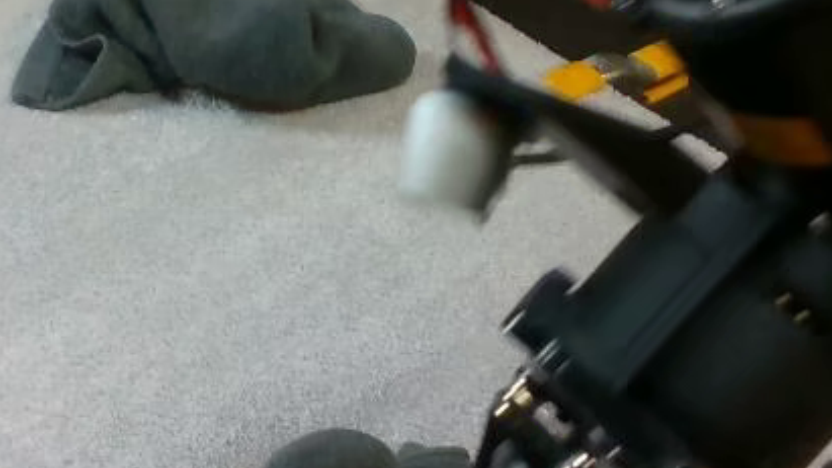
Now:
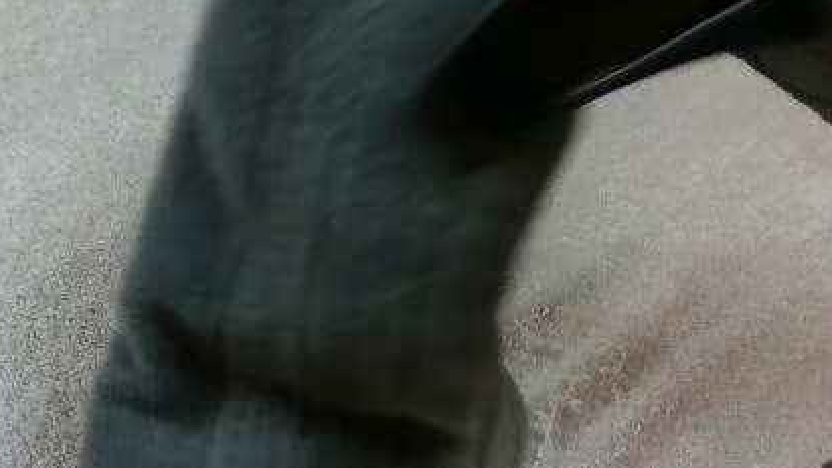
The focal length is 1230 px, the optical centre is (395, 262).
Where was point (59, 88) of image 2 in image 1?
[96, 252]
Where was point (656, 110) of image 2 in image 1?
hidden
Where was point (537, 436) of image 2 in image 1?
out of view
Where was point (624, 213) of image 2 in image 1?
hidden
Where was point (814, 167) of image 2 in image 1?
out of view
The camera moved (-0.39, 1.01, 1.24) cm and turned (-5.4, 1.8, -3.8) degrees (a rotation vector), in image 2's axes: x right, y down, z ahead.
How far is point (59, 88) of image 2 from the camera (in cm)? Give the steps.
In image 1: (96, 252)
Lens distortion: small
With the camera's turn undone = (96, 252) rotated by (5.4, -1.8, 3.8) degrees = (58, 114)
Disparity in y = 114 - 88 = 26 px
Pixels from centre = 114 - 262 = -148 px
Depth = (focal length × move down - pixels from centre × move ahead) / disparity = (1230 × 1.01 - (-148) × 1.24) / 26 = (1242.3 - (-183.52)) / 26 = 1425.82 / 26 = 54.8 cm
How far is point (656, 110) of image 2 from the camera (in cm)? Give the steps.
In image 1: hidden, so can't triangulate
Estimated depth ≈ 64.2 cm
